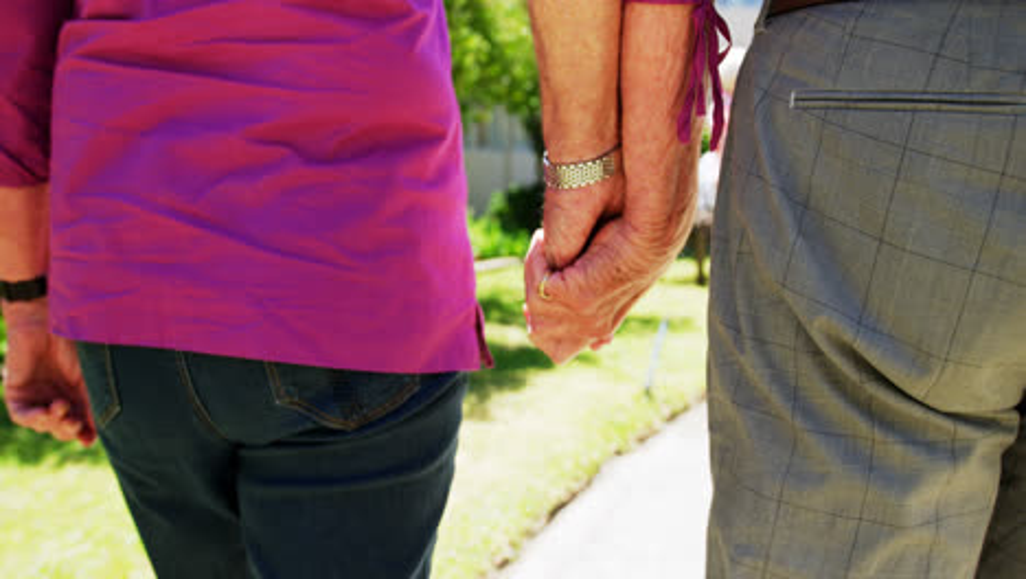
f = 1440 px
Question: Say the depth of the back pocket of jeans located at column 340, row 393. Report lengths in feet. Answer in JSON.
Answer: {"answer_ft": 4.7}

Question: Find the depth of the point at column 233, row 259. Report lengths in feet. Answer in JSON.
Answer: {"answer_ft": 4.6}

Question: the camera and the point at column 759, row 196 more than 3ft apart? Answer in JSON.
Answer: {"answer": true}

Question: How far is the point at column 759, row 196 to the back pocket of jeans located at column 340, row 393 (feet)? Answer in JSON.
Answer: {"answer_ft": 1.5}

